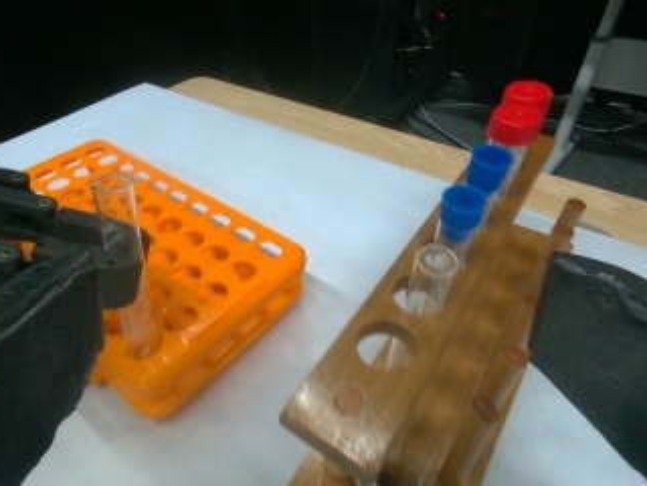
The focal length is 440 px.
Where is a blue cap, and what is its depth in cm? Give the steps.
Position in the image: (492, 156)
Edge pixels: (471, 158), (504, 174)
Size in the image = √((504 − 471)² + (174 − 158)²) = 37 px
Physical size ≈ 1.4 cm
Depth = focal length × physical size ÷ size in the image = 440 × 1.4 ÷ 37 = 16.6 cm
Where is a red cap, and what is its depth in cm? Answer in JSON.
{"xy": [516, 120], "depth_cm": 19.2}
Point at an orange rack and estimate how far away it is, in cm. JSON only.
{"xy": [225, 266], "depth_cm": 25.4}
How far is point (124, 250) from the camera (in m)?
0.173
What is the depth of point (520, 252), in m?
0.290
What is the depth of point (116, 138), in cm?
49.2
